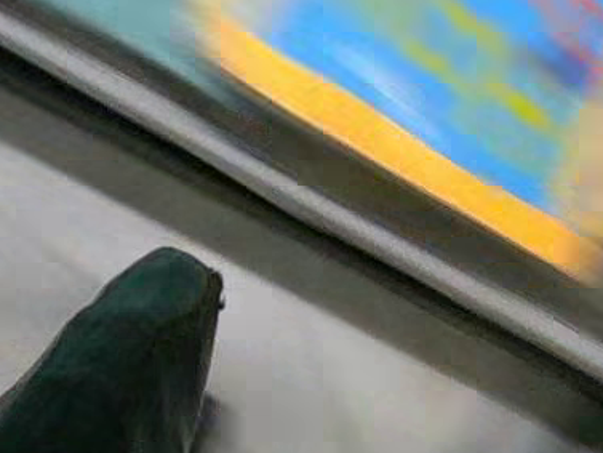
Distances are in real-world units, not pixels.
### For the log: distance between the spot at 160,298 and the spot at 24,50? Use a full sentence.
The vector from the spot at 160,298 to the spot at 24,50 has a length of 179 mm.

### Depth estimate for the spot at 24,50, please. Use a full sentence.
From the viewpoint of this photo, the spot at 24,50 is 230 mm away.

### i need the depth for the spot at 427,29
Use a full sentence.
From the look of it, the spot at 427,29 is 219 mm from the camera.

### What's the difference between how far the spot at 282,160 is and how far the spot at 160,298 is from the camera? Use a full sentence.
The front-to-back separation from the spot at 160,298 back to the spot at 282,160 is 140 mm.

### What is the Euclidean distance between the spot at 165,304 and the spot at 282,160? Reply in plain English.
Straight-line distance, the spot at 165,304 to the spot at 282,160: 144 mm.

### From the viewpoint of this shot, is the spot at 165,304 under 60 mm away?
No

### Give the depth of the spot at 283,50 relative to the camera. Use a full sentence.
The distance between the lens and the spot at 283,50 is 215 mm.

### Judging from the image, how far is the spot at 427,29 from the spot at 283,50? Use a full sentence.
The spot at 283,50 lies at a distance from the spot at 427,29 of about 49 mm.

